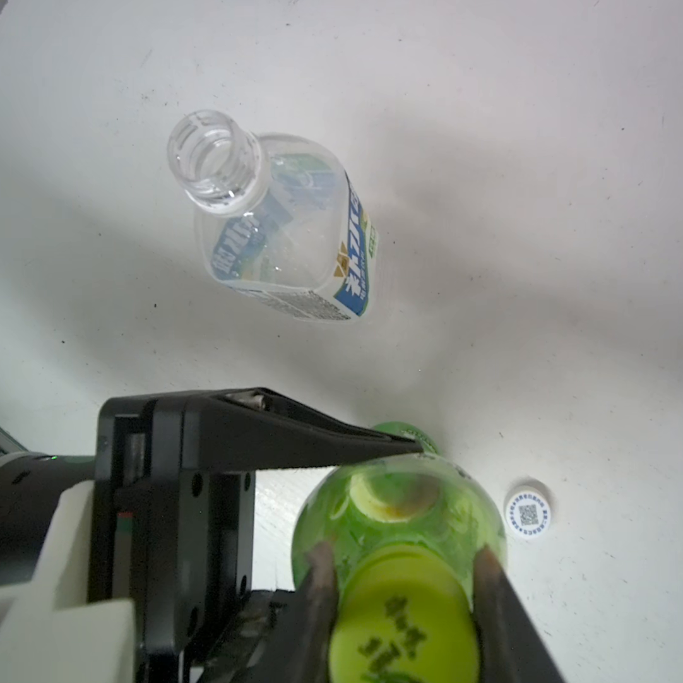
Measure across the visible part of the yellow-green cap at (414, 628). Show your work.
Real size ≈ 2.5 cm
Edge pixels: (334, 628), (473, 628)
Size in pixels = 473 − 334 = 139 px
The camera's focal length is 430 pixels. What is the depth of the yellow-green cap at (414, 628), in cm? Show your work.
Distance from the camera = focal length × real size / size in pixels = 430 × 2.5 / 139 = 7.7 cm
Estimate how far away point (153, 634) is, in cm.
12.2
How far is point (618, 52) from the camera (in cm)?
32.9
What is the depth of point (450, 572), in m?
0.084
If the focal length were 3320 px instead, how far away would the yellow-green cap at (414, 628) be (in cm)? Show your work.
Distance from the camera = focal length × real size / size in pixels = 3320 × 2.5 / 139 = 59.7 cm
